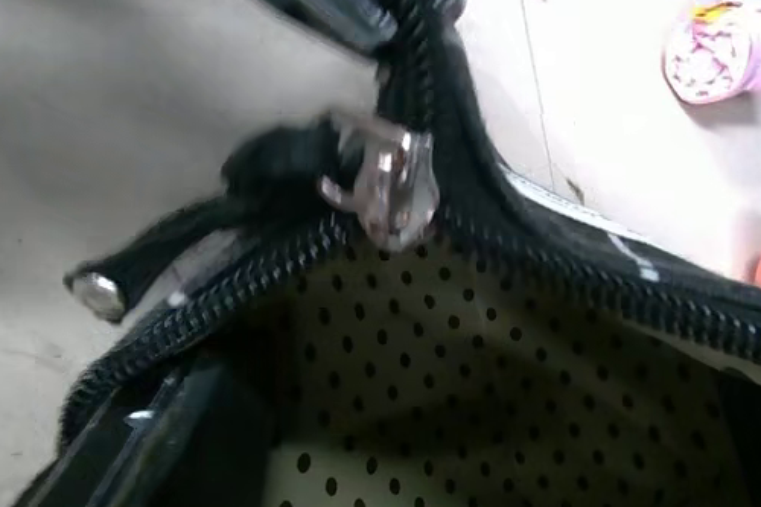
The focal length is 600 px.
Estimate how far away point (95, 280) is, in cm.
7.3
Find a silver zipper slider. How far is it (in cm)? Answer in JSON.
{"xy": [394, 197], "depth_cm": 5.8}
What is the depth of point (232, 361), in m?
0.075
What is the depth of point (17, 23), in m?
0.148
